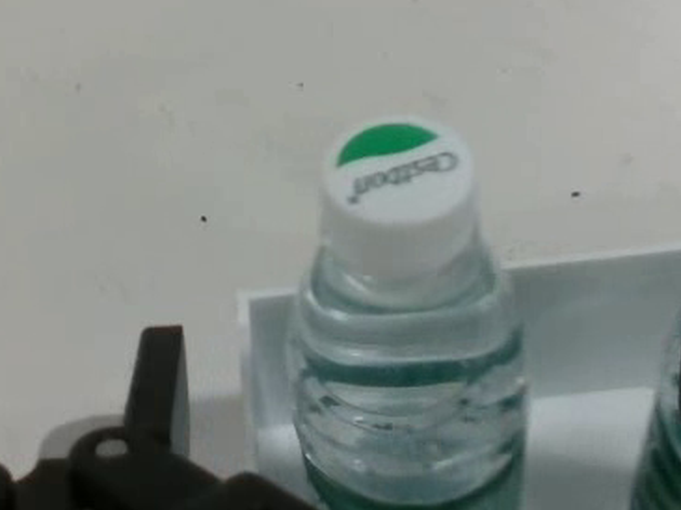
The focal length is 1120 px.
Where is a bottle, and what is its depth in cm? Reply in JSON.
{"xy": [406, 363], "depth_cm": 24.2}
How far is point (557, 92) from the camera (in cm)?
49.6
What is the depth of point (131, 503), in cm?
12.8
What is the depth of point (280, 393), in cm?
38.2
